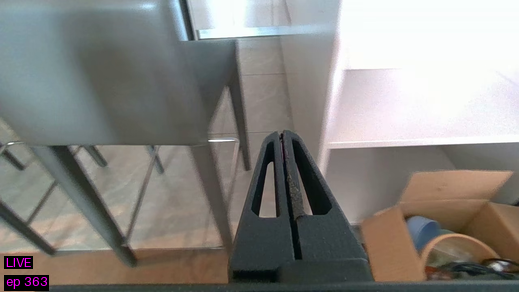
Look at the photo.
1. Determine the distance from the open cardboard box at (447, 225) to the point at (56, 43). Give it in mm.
1009
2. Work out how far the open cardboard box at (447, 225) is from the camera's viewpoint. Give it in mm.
771
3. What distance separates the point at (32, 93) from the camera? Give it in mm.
405
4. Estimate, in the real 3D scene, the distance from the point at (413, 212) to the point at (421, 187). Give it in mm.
112
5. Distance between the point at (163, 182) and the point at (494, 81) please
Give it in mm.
1150
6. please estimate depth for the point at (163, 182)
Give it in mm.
1075
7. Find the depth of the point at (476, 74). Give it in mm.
712
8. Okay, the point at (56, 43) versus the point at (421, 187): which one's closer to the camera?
point at (56, 43)
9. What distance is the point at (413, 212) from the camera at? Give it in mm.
729
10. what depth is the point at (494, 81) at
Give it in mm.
686
